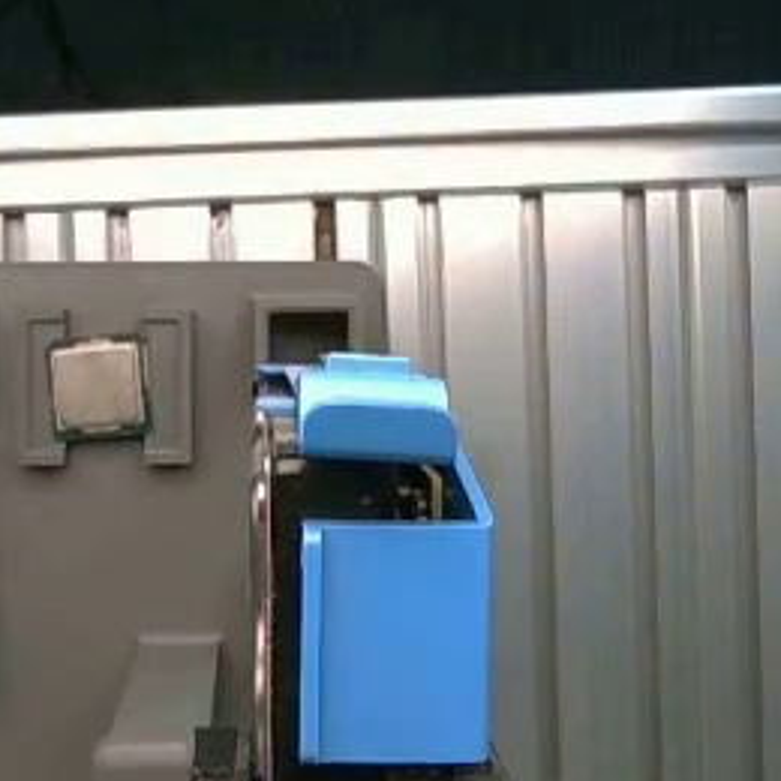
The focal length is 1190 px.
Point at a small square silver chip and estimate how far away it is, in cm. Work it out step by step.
Pixel: (97, 376)
Opposite edges: (97, 337), (97, 437)
Size in pixels = 437 - 337 = 100 px
Real size ≈ 3.7 cm
Depth = focal length * real size / size in pixels = 1190 * 3.7 / 100 = 44.0 cm
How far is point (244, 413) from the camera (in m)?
0.450
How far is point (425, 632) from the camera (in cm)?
11.9
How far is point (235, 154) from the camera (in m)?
0.460
